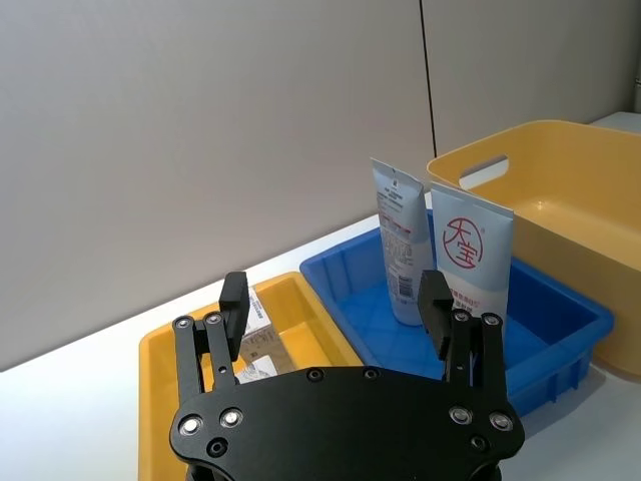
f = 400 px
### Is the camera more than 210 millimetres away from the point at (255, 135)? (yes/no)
yes

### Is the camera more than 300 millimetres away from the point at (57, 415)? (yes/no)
yes

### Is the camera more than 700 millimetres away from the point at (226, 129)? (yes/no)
no

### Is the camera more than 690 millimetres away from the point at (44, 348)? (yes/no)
no

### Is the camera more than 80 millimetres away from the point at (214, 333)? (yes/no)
yes

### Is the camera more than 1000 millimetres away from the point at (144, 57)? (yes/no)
no

